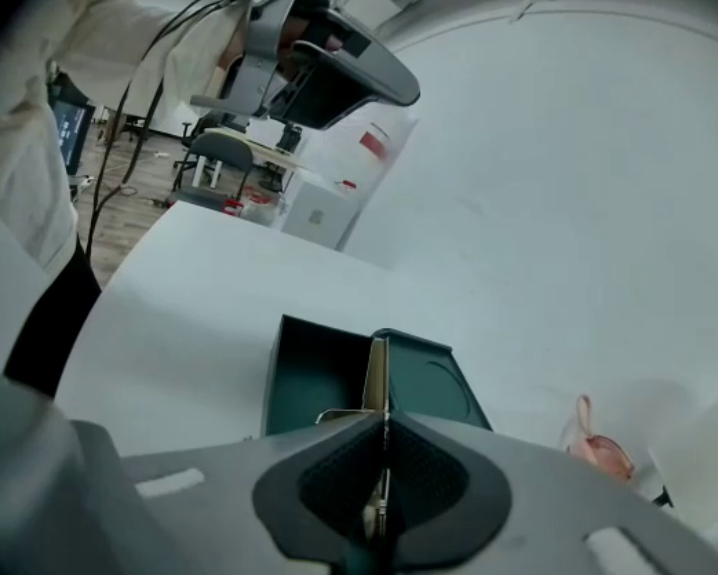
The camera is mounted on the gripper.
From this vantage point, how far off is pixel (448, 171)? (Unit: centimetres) Close to 60.4 cm.
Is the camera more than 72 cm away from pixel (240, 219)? no
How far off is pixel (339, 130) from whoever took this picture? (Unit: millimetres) I'd say 833 mm.
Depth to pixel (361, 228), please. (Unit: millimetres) The camera is 974 mm from pixel (361, 228).
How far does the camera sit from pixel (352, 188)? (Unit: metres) Roughly 0.951 m.
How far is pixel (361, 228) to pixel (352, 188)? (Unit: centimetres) roughly 19.6 cm
